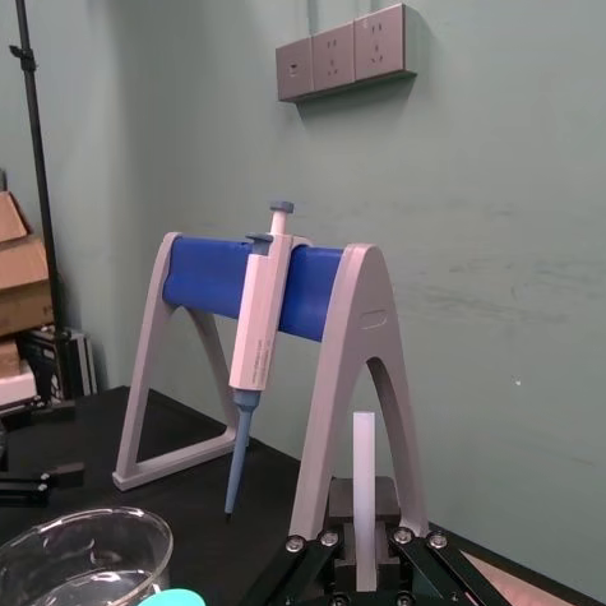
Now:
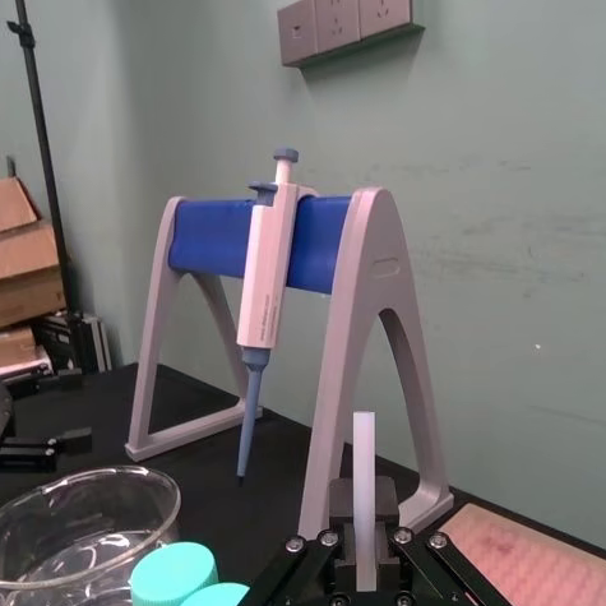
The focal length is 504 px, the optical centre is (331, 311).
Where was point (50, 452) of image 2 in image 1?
[43, 487]
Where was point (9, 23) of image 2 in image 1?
[12, 47]
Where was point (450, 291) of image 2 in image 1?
[435, 326]
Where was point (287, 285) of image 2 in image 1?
[279, 329]
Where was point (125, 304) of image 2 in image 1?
[113, 321]
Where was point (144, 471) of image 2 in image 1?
[139, 512]
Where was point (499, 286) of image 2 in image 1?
[482, 323]
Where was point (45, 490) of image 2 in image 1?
[40, 530]
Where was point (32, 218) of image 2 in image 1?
[22, 233]
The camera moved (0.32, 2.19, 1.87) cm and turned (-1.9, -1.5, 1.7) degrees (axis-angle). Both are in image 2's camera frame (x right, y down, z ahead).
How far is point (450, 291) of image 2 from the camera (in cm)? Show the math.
Same point in image 1: (435, 326)
Lens distortion: small
With the camera's turn undone = (435, 326) rotated by (1.9, 1.5, -1.7) degrees = (449, 306)
Disparity in y = 306 - 291 = 15 px
Pixels from centre = 306 - 311 = -5 px
Depth = (focal length * move down - pixels from centre * move ahead) / disparity = (504 * 2.19 - (-5) * 1.87) / 15 = (1103.76 - (-9.35)) / 15 = 1113.11 / 15 = 74.2 cm
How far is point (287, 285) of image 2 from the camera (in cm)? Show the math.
Same point in image 1: (279, 329)
Lens distortion: small
With the camera's turn undone = (279, 329) rotated by (1.9, 1.5, -1.7) degrees = (293, 314)
Disparity in y = 314 - 285 = 29 px
Pixels from centre = 314 - 311 = 3 px
Depth = (focal length * move down - pixels from centre * move ahead) / disparity = (504 * 2.19 - 3 * 1.87) / 29 = (1103.76 - 5.61) / 29 = 1098.15 / 29 = 37.9 cm
